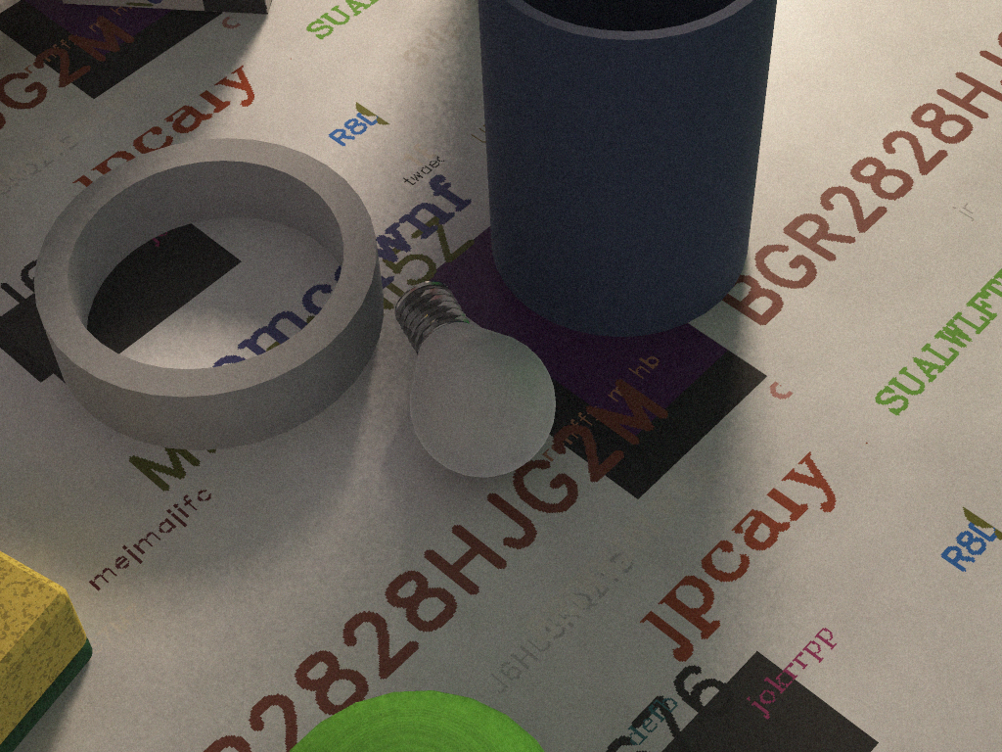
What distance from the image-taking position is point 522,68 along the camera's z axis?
428 mm

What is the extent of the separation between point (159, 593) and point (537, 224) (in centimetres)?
13.8

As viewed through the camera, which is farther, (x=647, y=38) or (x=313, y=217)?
(x=313, y=217)

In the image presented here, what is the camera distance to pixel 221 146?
51.1 cm

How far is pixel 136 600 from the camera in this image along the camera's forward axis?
0.447 meters

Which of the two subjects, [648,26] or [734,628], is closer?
[734,628]

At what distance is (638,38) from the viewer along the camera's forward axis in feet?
1.335

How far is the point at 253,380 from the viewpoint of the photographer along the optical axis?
18.03 inches

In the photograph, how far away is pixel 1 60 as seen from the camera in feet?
1.877

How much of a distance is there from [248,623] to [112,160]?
0.567 ft

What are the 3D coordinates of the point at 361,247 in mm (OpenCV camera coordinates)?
(-38, -35, 485)

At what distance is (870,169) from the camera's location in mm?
529

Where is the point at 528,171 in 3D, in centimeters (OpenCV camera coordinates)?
(0.7, -5.3, 45.5)

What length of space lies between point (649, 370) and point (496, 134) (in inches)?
3.10

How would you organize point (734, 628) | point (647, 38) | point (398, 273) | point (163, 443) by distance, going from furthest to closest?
point (398, 273) → point (163, 443) → point (734, 628) → point (647, 38)

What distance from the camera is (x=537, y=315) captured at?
1.638 feet

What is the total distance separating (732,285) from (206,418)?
0.153 m

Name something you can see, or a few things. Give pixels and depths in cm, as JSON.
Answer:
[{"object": "bulb", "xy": [473, 388], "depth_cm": 43.9}]
